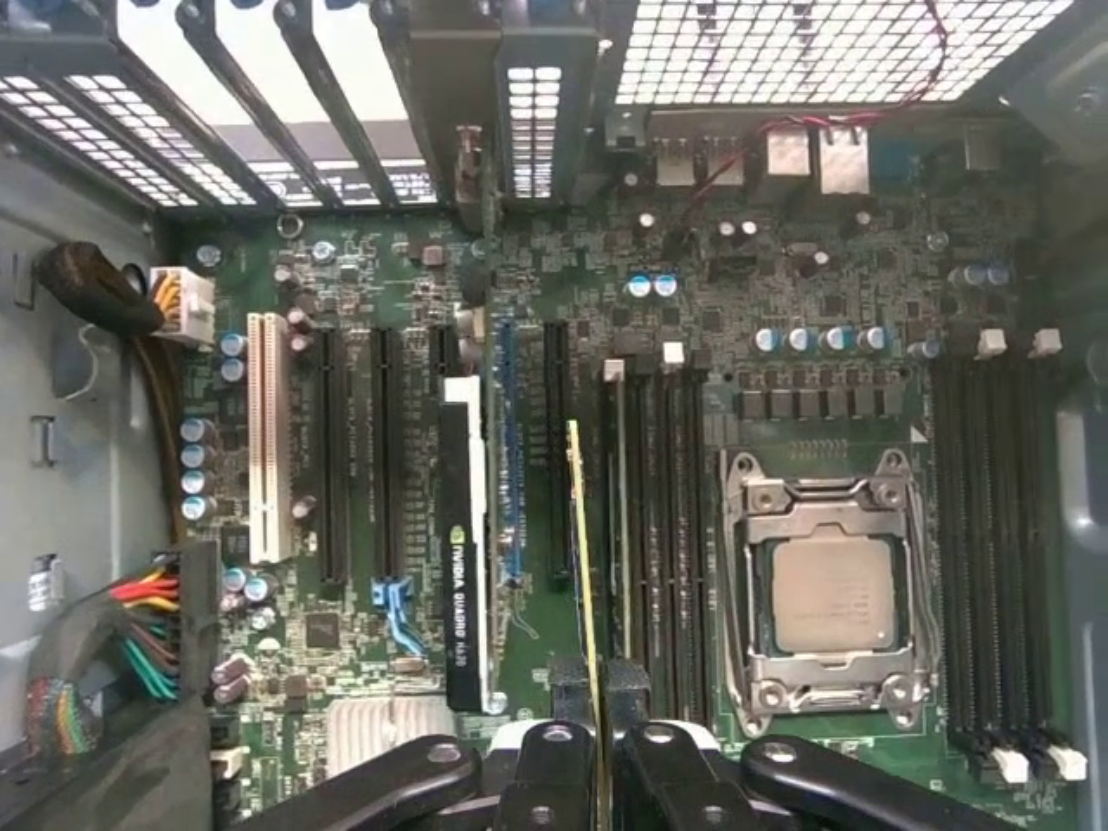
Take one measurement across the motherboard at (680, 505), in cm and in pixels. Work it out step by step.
Real size ~ 30.3 cm
Edge pixels: (190, 524), (1020, 493)
Size in the image = sqrt((1020 - 190)**2 + (524 - 493)**2) = 831 px
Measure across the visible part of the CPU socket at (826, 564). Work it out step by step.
Real size ~ 8.3 cm
Edge pixels: (824, 478), (832, 710)
Size in the image = sqrt((832 - 824)**2 + (710 - 478)**2) = 232 px
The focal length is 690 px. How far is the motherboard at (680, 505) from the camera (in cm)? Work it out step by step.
Depth = focal length * real size / size in the image = 690 * 30.3 / 831 = 25.2 cm
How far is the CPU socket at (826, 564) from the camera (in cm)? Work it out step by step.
Depth = focal length * real size / size in the image = 690 * 8.3 / 232 = 24.7 cm
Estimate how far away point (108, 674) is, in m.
0.195
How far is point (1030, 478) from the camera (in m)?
0.252
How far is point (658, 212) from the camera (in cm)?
25.2
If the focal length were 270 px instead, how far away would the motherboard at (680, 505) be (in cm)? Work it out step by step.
Depth = focal length * real size / size in the image = 270 * 30.3 / 831 = 9.8 cm
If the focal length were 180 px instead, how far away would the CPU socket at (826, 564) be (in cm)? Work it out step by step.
Depth = focal length * real size / size in the image = 180 * 8.3 / 232 = 6.4 cm
